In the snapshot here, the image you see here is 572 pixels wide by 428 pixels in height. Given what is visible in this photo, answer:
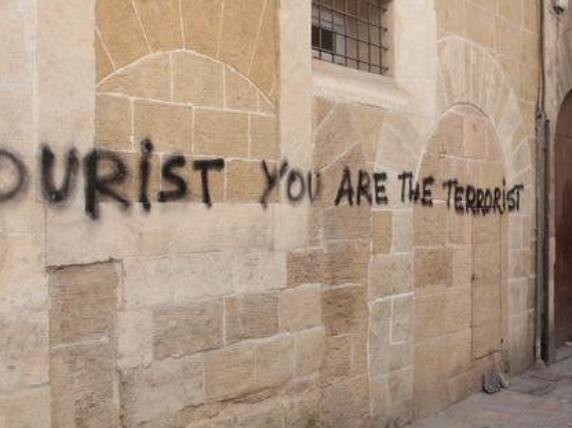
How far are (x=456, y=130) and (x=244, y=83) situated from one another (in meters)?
2.50

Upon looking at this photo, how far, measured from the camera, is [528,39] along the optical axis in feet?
23.4

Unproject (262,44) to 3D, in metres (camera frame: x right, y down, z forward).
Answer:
(-0.12, -0.88, 4.15)

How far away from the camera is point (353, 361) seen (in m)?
4.83

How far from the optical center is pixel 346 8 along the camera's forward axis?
208 inches

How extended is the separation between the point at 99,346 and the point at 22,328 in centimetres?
38

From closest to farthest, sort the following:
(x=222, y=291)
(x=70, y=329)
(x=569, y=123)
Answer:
(x=70, y=329)
(x=222, y=291)
(x=569, y=123)

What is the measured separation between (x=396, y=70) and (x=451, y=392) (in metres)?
2.42

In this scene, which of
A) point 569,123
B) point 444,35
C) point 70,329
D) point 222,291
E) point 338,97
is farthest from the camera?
point 569,123

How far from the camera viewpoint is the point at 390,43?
5403 millimetres

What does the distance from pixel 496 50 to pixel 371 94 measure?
81.2 inches

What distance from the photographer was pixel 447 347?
582 cm

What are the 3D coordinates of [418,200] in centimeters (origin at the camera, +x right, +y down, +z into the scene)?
(93, -10, 553)

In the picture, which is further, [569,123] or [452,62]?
[569,123]

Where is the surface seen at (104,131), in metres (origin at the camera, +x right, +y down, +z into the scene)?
(-0.77, -0.35, 3.39)

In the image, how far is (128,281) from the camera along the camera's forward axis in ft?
11.4

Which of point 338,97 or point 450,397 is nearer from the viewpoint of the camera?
point 338,97

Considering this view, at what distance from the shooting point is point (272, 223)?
13.9ft

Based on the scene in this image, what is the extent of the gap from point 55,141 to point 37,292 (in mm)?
602

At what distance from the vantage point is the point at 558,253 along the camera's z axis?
8208 mm

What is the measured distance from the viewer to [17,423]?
303 centimetres

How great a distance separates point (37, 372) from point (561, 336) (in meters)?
6.48
